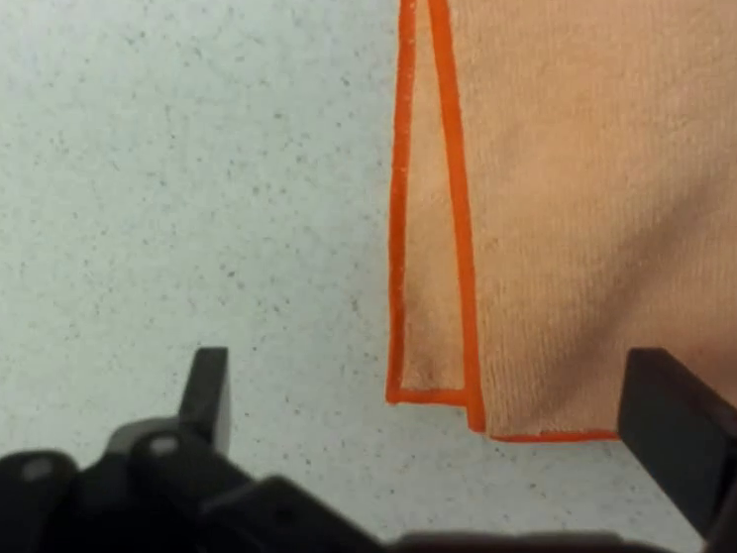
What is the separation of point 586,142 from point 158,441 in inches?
6.80

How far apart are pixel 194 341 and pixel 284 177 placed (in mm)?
82

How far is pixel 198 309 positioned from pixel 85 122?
8.5 centimetres

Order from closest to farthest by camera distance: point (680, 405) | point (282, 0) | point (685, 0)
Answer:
point (680, 405), point (685, 0), point (282, 0)

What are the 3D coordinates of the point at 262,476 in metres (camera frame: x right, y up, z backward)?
(-0.046, -0.086, -0.309)

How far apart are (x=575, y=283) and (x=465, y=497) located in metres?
0.097

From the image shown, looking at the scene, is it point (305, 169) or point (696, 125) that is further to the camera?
point (305, 169)

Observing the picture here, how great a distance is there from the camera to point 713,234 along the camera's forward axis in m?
0.237

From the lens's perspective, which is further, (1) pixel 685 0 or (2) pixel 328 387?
(2) pixel 328 387

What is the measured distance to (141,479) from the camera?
106 millimetres

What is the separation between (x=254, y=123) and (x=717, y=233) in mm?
153

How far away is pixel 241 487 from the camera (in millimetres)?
98

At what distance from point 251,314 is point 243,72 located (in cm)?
9.2

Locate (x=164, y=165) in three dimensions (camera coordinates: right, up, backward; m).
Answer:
(-0.078, 0.042, -0.270)

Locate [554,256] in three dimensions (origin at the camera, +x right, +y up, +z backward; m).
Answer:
(0.060, 0.007, -0.250)

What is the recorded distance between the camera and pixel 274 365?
0.289 metres

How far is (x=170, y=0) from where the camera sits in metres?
0.249

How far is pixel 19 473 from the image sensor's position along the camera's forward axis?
101 millimetres

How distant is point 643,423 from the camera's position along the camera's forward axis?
15.9cm

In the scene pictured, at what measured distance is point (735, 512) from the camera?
3.87 inches

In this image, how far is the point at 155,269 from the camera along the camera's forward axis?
0.286m

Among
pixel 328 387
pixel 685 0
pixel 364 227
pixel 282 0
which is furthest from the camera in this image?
pixel 328 387

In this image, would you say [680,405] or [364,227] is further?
[364,227]
